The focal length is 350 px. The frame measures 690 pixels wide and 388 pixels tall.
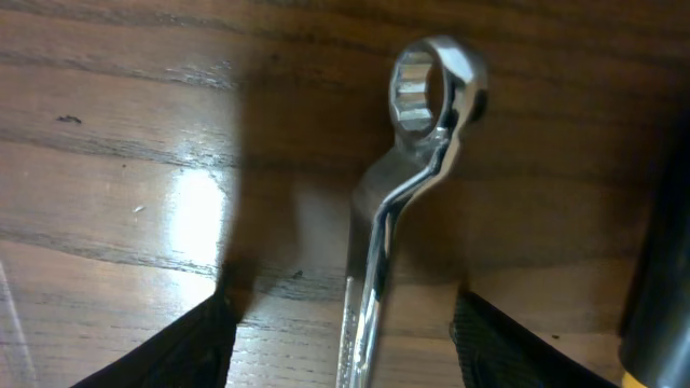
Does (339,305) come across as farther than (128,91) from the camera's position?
Yes

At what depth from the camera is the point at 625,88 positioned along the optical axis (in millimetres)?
71

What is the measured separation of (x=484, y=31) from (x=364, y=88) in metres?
0.03

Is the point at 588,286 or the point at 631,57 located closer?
the point at 631,57

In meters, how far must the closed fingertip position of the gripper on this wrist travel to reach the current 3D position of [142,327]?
0.06

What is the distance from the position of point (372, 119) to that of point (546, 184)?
0.142 feet

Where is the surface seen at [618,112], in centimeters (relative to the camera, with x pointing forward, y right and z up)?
(7.3, 5.8, 1.7)

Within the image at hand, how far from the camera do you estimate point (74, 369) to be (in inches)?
4.29

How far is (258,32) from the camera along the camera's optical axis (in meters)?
0.07

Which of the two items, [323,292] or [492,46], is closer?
[492,46]

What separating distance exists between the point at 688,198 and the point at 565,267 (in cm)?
2.9

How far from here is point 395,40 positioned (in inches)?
2.66

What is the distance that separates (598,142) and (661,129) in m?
0.01

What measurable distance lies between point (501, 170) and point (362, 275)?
0.04 meters

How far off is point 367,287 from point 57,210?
0.08 metres

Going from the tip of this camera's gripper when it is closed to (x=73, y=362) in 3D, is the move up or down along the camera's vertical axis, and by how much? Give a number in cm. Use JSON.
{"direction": "down", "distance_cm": 1.8}

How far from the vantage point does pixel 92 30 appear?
0.220 feet

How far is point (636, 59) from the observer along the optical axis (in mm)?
69

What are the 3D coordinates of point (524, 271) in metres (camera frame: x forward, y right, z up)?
(0.091, 0.048, -0.021)

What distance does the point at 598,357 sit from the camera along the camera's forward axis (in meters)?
0.10

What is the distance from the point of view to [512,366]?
0.203 ft

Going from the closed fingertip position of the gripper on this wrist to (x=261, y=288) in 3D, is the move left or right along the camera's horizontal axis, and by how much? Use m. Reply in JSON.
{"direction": "left", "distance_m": 0.021}

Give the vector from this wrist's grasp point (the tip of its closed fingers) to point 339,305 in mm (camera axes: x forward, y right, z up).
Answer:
(2, -1, 4)

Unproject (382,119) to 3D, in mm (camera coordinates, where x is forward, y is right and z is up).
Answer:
(74, 9, 16)

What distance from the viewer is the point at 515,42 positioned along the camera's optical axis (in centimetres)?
6.8
